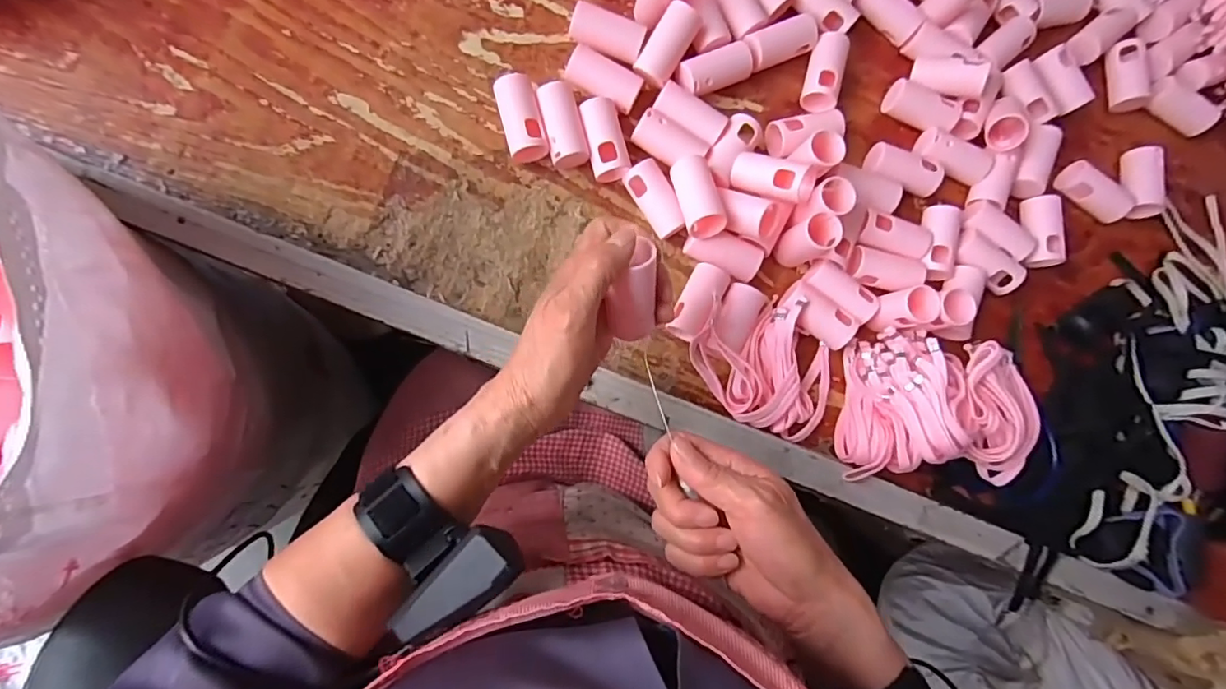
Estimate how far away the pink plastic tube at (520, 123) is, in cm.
44.2
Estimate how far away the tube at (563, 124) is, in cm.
44.8
